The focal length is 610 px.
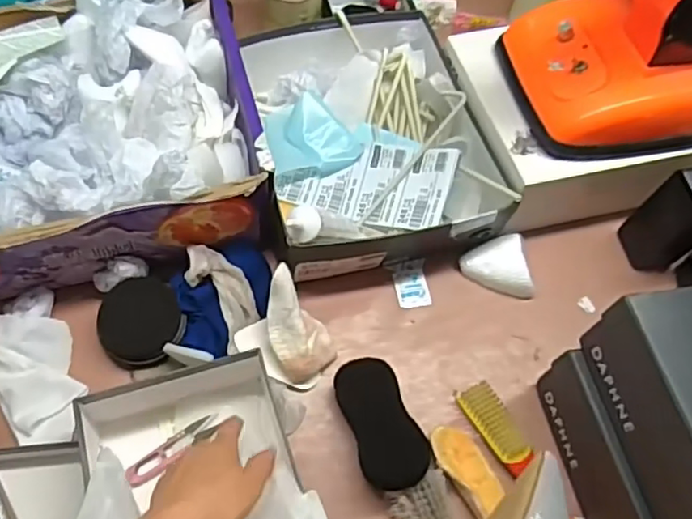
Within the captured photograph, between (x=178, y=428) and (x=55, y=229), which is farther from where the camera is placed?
(x=178, y=428)

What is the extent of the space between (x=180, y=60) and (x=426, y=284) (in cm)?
37.6

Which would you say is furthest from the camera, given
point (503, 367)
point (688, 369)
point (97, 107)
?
point (503, 367)

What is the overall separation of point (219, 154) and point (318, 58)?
23.0 cm

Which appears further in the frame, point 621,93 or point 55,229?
point 621,93

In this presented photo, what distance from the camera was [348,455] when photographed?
0.622 meters

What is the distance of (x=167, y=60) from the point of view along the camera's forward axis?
0.661 m

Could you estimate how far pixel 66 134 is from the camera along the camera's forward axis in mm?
677

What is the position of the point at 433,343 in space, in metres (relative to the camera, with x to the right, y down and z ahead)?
(0.091, 0.091, 0.685)

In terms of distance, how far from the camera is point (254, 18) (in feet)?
2.868

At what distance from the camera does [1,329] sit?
0.609 metres

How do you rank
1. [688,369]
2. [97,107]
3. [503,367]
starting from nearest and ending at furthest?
[688,369]
[97,107]
[503,367]

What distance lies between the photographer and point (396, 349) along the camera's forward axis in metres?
0.678

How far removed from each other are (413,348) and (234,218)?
9.41 inches

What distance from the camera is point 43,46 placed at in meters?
0.667

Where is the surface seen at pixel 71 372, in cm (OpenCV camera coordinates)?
(-29.1, 12.1, 62.0)

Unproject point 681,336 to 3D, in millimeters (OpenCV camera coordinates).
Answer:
(250, 58, 506)

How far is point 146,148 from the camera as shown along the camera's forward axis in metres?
0.637

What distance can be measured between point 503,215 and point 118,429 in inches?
18.05

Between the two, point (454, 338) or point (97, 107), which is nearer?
point (97, 107)

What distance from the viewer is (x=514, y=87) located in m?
0.712

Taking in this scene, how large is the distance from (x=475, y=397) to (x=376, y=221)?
0.719 feet

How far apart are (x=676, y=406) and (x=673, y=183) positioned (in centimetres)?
28.5
